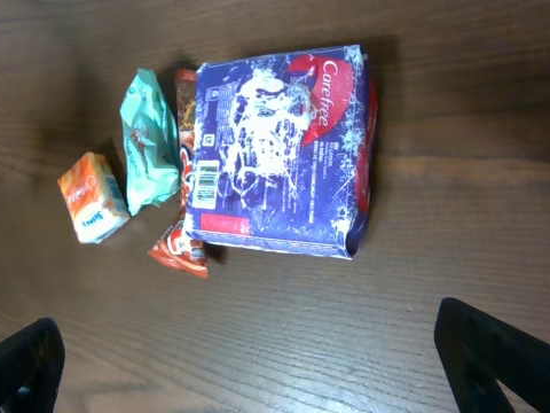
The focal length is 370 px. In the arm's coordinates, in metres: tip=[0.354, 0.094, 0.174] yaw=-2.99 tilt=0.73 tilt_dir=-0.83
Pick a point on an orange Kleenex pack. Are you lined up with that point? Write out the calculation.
Orange Kleenex pack: at (88, 187)
Spot straight below the gripper: (356, 294)
Error right in the picture ≈ -0.227 m
Error up in the picture ≈ 0.088 m
Picture right, in the arm's axes = (cos(yaw), sin(yaw)) = (cos(-2.99), sin(-2.99)) = (-0.989, -0.151)
Picture up, in the arm's axes = (-sin(yaw), cos(yaw)) = (0.151, -0.989)
Move = error right × picture right + error up × picture up = -0.227 × (-0.989, -0.151) + 0.088 × (0.151, -0.989) = (0.238, -0.053) m
Goal = tip + move = (0.354, 0.094) + (0.238, -0.053) = (0.592, 0.041) m
Distance to move = √(0.238² + (-0.053)²) = 0.244 m
Lined up (within 0.02 m)? 0.244 ≥ 0.02, so no
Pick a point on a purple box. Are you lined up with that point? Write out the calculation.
Purple box: at (288, 103)
Spot straight below the gripper: (356, 294)
Error right in the picture ≈ -0.024 m
Error up in the picture ≈ 0.115 m
Picture right, in the arm's axes = (cos(yaw), sin(yaw)) = (cos(-2.99), sin(-2.99)) = (-0.989, -0.151)
Picture up, in the arm's axes = (-sin(yaw), cos(yaw)) = (0.151, -0.989)
Move = error right × picture right + error up × picture up = -0.024 × (-0.989, -0.151) + 0.115 × (0.151, -0.989) = (0.041, -0.110) m
Goal = tip + move = (0.354, 0.094) + (0.041, -0.110) = (0.395, -0.016) m
Distance to move = √(0.041² + (-0.110)²) = 0.117 m
Lined up (within 0.02 m)? 0.117 ≥ 0.02, so no
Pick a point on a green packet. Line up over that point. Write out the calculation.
Green packet: at (150, 126)
Spot straight below the gripper: (356, 294)
Error right in the picture ≈ -0.157 m
Error up in the picture ≈ 0.134 m
Picture right, in the arm's axes = (cos(yaw), sin(yaw)) = (cos(-2.99), sin(-2.99)) = (-0.989, -0.151)
Picture up, in the arm's axes = (-sin(yaw), cos(yaw)) = (0.151, -0.989)
Move = error right × picture right + error up × picture up = -0.157 × (-0.989, -0.151) + 0.134 × (0.151, -0.989) = (0.176, -0.109) m
Goal = tip + move = (0.354, 0.094) + (0.176, -0.109) = (0.530, -0.015) m
Distance to move = √(0.176² + (-0.109)²) = 0.207 m
Lined up before moving (within 0.02 m)? 0.207 ≥ 0.02, so no
